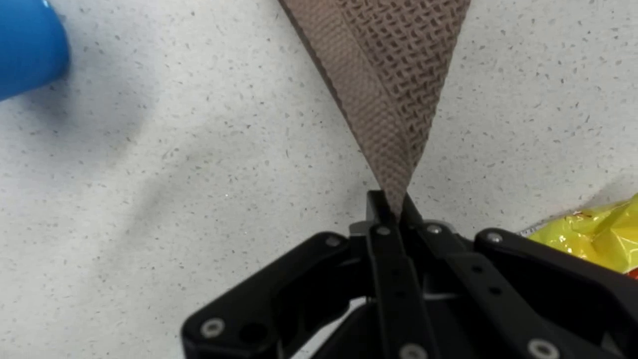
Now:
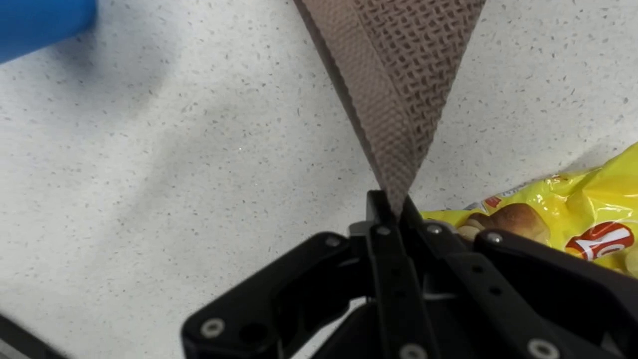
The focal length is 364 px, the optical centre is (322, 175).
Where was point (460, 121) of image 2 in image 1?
[464, 156]
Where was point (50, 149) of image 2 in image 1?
[25, 204]
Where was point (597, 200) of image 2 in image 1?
[628, 240]
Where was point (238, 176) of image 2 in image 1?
[225, 225]
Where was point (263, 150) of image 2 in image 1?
[251, 195]
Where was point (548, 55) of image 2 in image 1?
[556, 81]
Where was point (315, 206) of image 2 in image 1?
hidden
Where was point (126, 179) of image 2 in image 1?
[106, 232]
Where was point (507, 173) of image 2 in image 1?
[521, 210]
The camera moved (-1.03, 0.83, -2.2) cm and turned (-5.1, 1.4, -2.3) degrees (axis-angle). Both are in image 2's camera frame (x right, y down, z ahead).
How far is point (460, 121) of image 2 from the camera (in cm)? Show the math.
In image 1: (464, 156)
Lens distortion: small
Corrected for the turn = (464, 156) rotated by (5.1, -1.4, 2.3) degrees = (456, 129)
Shift in y = 129 - 121 = 8 px, too small to triangulate
Estimated depth ≈ 24.9 cm
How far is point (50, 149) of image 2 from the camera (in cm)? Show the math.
In image 1: (25, 204)
Lens distortion: small
Corrected for the turn = (25, 204) rotated by (5.1, -1.4, 2.3) degrees = (10, 159)
Shift in x = 10 - 50 = -40 px
Pixels from centre = 10 - 322 = -312 px
Depth = (focal length × move right - pixels from centre × move ahead) / shift = (364 × (-1.03) - (-312) × (-2.2)) / (-40) = (-374.92 - 686.4) / (-40) = -1061.32 / (-40) = 26.5 cm
